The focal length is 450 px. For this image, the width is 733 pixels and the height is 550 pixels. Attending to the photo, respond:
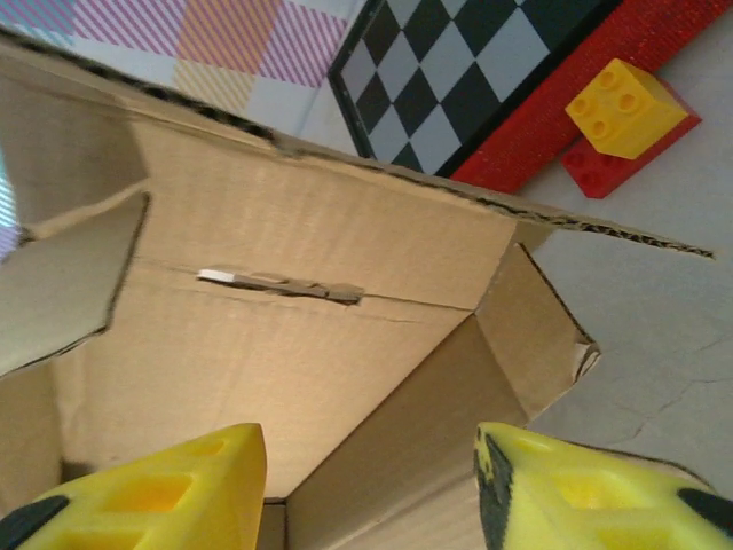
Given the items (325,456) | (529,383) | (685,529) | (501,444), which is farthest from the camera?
(325,456)

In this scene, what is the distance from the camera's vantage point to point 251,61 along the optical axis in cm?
49.0

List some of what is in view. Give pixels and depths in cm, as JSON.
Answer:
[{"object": "yellow brick", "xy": [624, 109], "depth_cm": 21.0}]

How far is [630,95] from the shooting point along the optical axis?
0.684ft

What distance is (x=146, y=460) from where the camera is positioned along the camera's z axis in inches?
2.93

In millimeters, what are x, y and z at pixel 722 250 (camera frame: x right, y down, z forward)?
(187, -14, 231)

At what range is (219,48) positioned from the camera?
0.465 m

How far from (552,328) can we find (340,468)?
17.9cm

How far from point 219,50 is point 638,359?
0.470 metres

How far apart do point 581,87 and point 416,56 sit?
142 millimetres

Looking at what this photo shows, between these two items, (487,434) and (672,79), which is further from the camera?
(672,79)

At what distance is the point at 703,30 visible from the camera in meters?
0.232

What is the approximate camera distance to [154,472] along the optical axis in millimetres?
71

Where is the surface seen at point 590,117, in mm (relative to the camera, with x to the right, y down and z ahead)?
(115, -80, 225)

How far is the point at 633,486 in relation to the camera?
0.065 meters

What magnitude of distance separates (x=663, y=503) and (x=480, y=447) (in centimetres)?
3.3

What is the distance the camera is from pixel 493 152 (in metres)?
0.295

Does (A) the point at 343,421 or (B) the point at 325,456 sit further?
(B) the point at 325,456
